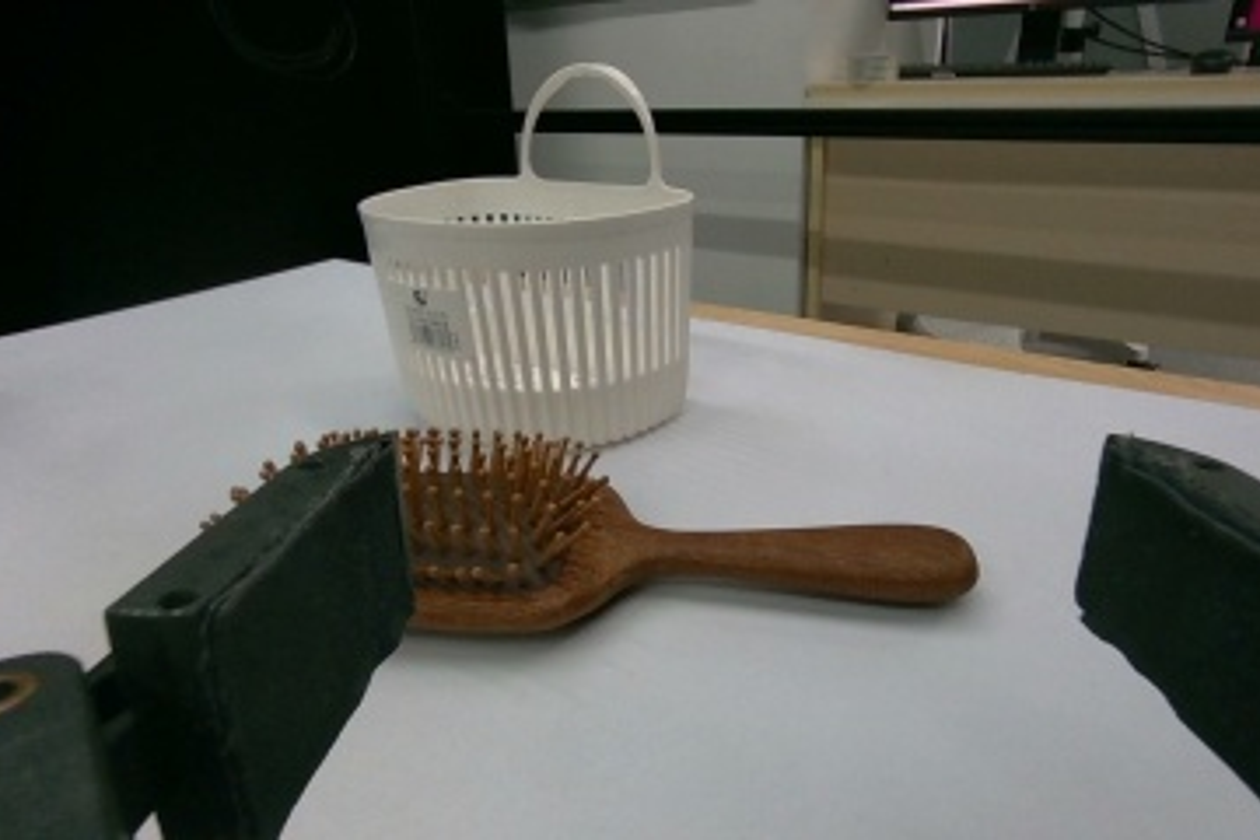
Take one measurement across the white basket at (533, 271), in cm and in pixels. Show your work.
Physical span ≈ 13.7 cm
Edges: (386, 304), (692, 228)
Span in the image = √((692 - 386)² + (304 - 228)²) = 315 px
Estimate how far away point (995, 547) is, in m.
0.259
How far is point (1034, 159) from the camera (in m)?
1.263
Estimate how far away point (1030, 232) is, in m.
1.321
